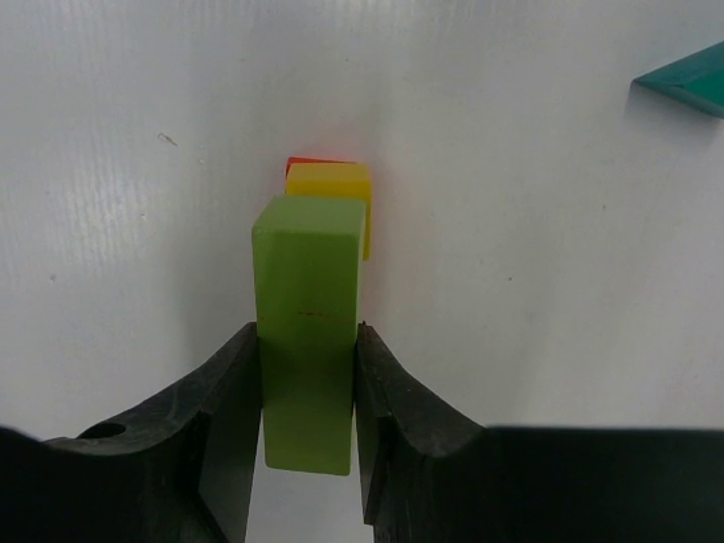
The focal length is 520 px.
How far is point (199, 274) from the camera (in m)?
0.199
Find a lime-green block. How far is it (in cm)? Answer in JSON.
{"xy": [307, 239], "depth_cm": 11.4}
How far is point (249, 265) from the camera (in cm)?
19.7
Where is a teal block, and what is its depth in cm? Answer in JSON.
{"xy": [704, 80], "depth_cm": 14.8}
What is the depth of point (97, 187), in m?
0.185
